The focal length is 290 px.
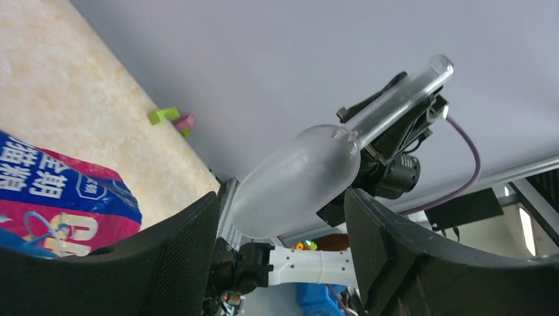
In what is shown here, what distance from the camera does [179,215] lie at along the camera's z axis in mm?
107

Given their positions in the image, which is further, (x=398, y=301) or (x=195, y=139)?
(x=195, y=139)

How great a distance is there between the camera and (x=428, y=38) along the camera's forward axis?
0.629 meters

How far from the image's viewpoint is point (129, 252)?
0.071 meters

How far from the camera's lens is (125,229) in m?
0.269

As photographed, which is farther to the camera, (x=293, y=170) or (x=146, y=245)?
(x=293, y=170)

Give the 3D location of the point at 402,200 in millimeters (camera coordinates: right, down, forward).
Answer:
(371, 129, 876)

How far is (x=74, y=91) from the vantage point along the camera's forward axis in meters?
0.520

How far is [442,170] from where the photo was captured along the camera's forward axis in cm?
80.6

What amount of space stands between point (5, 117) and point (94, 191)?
27.5cm

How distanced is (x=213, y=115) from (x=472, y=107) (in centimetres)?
65.5

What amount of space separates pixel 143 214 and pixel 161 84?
346mm

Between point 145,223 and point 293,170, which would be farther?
point 145,223

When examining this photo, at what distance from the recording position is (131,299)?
0.204ft

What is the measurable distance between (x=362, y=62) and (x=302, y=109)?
18.5 centimetres

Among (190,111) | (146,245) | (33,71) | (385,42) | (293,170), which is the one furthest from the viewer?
(190,111)

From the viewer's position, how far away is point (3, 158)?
0.230 metres

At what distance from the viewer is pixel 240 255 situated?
60.6 cm

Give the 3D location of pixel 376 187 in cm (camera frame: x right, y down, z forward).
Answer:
(13.7, 4.1, 41.2)

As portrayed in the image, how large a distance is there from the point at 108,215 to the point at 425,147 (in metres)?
0.743

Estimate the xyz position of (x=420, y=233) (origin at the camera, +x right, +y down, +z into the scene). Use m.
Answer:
(0.042, 0.023, 0.086)

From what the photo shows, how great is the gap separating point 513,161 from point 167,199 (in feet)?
2.910

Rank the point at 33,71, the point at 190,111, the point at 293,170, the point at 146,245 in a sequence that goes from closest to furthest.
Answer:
1. the point at 146,245
2. the point at 293,170
3. the point at 33,71
4. the point at 190,111
